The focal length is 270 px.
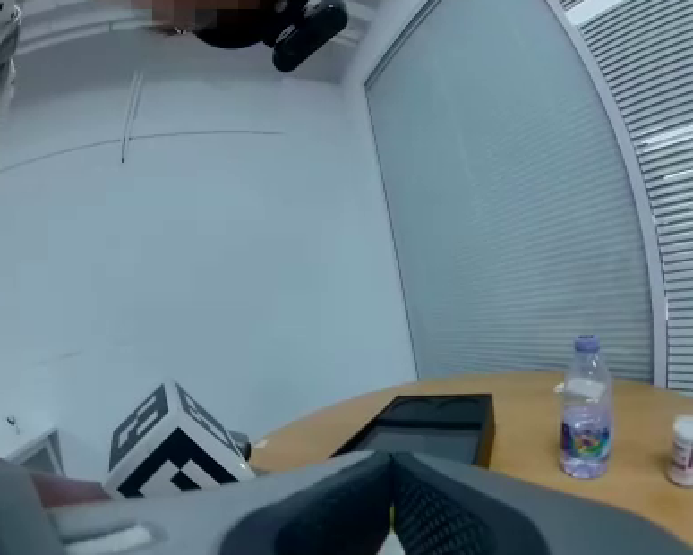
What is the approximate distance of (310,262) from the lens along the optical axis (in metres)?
1.513

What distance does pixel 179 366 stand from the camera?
118.9cm

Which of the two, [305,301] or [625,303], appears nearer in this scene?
[625,303]

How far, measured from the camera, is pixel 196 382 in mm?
1198

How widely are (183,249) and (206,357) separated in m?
0.541

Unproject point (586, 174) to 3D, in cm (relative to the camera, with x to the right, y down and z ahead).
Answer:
(63.6, -31.2, 55.5)

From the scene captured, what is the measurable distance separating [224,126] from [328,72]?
903mm

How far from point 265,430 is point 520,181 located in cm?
155.3

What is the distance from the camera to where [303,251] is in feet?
4.960

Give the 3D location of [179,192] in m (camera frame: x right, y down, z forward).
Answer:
(-0.880, -0.460, 1.351)

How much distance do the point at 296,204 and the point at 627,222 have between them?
4.863 feet

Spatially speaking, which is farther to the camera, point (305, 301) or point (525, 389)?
point (305, 301)

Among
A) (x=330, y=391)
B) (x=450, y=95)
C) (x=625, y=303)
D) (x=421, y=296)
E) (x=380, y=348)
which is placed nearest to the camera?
(x=625, y=303)

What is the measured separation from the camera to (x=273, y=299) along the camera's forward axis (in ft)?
4.606

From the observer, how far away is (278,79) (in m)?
1.683

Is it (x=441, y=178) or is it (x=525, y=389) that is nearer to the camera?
(x=525, y=389)

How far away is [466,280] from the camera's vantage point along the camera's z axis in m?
0.994

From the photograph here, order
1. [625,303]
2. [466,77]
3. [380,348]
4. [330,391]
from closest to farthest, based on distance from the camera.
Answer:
[625,303]
[466,77]
[330,391]
[380,348]

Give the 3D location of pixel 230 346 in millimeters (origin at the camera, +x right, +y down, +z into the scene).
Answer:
(-583, 326, 1287)

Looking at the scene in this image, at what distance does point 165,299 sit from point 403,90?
154.5cm

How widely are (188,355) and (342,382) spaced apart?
2.638 ft

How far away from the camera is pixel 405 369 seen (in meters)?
1.386

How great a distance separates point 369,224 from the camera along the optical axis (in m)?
1.591
